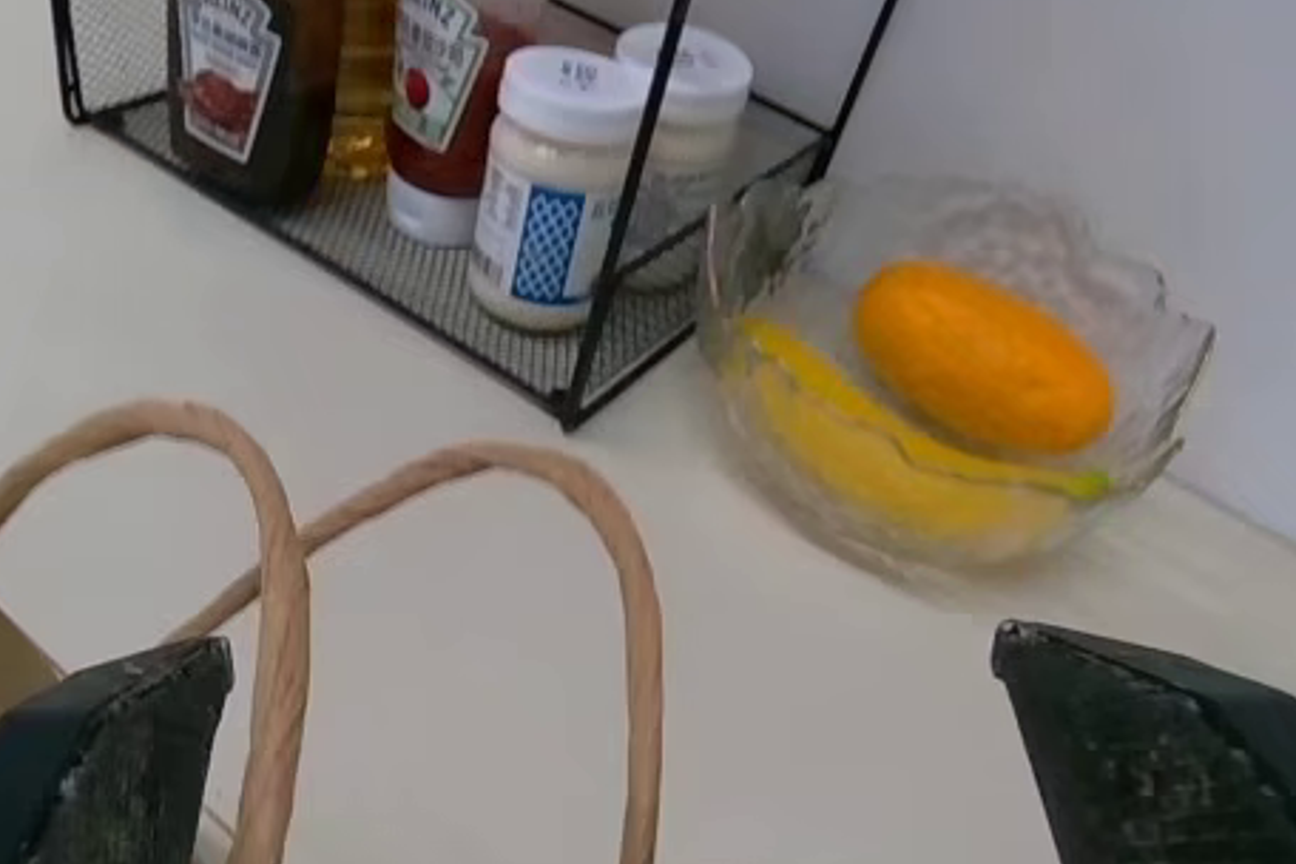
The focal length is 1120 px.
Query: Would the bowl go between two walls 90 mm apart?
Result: Nope
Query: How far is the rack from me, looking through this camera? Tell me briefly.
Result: The rack sits about 565 mm away.
